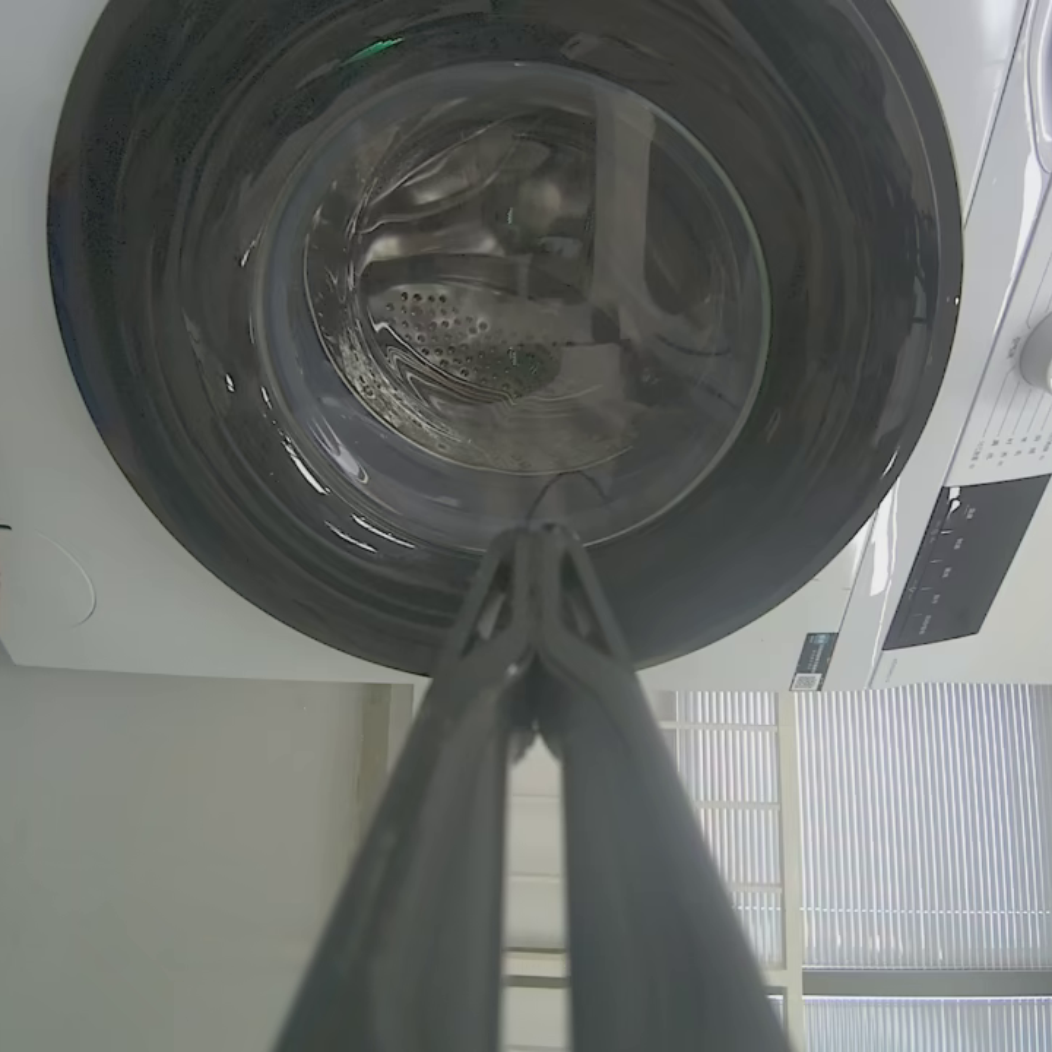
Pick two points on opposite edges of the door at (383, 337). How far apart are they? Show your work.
Actual size ≈ 49.0 cm
Endpoints: (63, 337), (953, 337)
Size in the image = 953 - 63 = 890 px
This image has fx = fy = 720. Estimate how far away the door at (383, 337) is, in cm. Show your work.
Depth = focal length · actual size / size in the image = 720 · 49.0 / 890 = 39.6 cm
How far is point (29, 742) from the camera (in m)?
0.69
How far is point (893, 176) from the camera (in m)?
0.34
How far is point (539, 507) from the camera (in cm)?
52.5
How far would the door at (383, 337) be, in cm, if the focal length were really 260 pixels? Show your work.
Depth = focal length · actual size / size in the image = 260 · 49.0 / 890 = 14.3 cm
